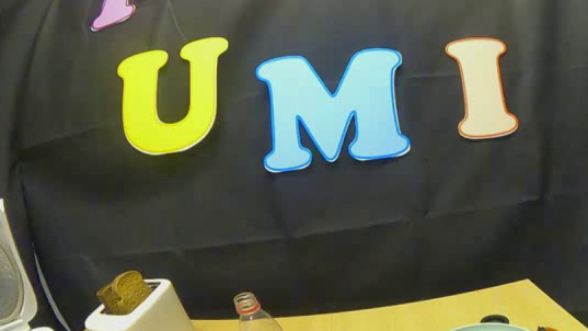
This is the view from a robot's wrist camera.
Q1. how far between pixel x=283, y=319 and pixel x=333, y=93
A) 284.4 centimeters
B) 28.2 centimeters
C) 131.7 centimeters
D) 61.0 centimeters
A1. D

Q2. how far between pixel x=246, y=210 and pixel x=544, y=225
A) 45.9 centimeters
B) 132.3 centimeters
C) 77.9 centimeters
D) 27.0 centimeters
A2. C

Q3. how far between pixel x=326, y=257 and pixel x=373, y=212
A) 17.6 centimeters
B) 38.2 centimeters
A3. A

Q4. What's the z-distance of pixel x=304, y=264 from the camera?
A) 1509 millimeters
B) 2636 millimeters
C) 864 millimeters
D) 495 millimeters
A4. C

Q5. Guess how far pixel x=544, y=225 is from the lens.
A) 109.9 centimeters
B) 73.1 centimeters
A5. B

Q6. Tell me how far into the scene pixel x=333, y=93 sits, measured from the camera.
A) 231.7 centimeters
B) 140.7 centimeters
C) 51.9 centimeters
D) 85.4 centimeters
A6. D

